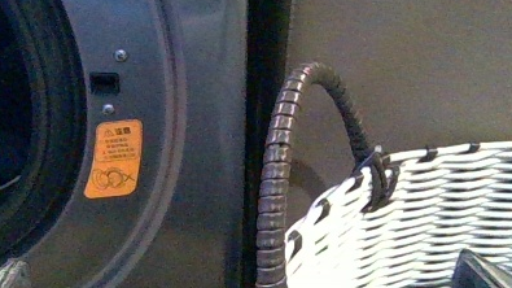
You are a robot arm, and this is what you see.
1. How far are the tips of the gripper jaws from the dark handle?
Looks like 11.1 cm.
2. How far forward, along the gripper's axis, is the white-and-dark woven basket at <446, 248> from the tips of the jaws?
About 21.7 cm.
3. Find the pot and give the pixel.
This image doesn't seem to have a pot in it.
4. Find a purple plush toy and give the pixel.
I'd need a view that shows the purple plush toy, and this one doesn't.
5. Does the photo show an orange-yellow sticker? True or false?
True.
